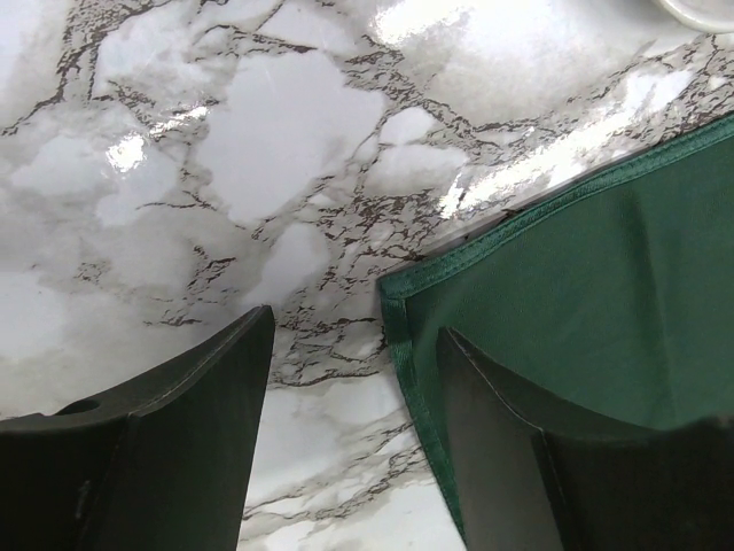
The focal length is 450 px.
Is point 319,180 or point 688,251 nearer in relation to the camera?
point 319,180

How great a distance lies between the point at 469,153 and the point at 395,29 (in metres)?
0.044

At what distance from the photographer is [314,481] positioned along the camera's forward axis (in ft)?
0.619

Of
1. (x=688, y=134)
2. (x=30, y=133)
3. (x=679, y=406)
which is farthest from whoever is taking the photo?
(x=679, y=406)

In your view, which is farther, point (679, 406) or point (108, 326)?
point (679, 406)

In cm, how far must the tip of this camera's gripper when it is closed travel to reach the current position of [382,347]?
2.4

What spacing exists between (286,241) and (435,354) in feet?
0.238

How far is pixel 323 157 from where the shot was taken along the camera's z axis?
13.7 cm

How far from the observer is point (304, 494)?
0.624 ft

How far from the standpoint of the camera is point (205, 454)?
0.307ft

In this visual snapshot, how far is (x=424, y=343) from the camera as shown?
0.171 metres

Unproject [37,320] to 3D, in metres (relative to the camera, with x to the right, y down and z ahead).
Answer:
(-0.102, 0.012, 0.136)

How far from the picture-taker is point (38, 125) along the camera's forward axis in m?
0.117

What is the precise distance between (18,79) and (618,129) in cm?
18.1

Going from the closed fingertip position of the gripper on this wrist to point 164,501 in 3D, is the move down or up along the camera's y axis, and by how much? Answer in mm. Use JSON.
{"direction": "down", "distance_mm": 19}

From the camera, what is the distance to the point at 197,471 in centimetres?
9.0

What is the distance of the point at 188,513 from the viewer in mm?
85

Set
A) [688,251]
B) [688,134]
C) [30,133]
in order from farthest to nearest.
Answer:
[688,251] → [688,134] → [30,133]

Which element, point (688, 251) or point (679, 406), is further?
point (679, 406)

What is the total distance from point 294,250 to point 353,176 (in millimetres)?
31

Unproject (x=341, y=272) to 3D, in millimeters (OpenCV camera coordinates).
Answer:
(-10, -3, 153)

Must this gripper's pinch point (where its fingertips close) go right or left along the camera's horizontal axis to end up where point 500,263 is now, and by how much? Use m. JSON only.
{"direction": "right", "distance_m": 0.055}

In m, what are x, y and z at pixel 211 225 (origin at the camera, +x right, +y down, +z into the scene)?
(-0.049, -0.017, 0.137)

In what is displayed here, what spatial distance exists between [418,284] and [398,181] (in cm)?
3.7

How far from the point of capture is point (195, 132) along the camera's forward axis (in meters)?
0.126

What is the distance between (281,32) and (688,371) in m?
0.228

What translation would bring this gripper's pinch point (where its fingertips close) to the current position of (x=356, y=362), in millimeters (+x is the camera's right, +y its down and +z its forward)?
(1, 12, 20)
